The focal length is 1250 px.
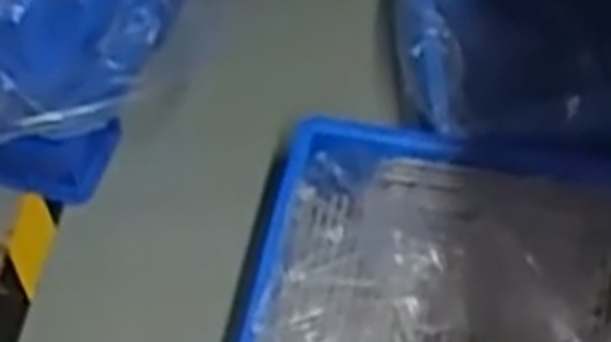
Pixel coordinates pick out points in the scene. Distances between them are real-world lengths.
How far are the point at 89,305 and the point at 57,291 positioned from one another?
0.105ft

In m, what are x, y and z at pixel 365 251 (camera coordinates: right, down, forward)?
(0.052, 0.070, 1.082)

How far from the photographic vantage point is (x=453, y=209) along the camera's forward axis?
110.7 centimetres

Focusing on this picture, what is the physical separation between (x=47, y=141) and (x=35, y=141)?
1.7 centimetres

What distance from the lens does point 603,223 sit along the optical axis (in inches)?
42.31

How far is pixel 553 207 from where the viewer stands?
1.096 meters

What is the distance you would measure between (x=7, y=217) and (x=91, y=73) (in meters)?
0.250

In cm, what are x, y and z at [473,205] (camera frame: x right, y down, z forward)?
(14.9, 3.0, 110.5)

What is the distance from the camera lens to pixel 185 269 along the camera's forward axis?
114.0cm

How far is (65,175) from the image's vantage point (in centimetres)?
118.2

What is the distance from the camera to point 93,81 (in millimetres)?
1066

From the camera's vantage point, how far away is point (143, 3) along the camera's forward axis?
3.524 feet

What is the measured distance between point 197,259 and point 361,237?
15.5 cm

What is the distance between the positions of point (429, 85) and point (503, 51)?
20.8cm

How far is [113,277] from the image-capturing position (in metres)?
1.150

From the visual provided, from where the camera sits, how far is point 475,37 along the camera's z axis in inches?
51.81

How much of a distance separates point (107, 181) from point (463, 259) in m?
0.357

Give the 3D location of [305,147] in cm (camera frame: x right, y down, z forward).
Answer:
(0.0, -2.1, 111.4)
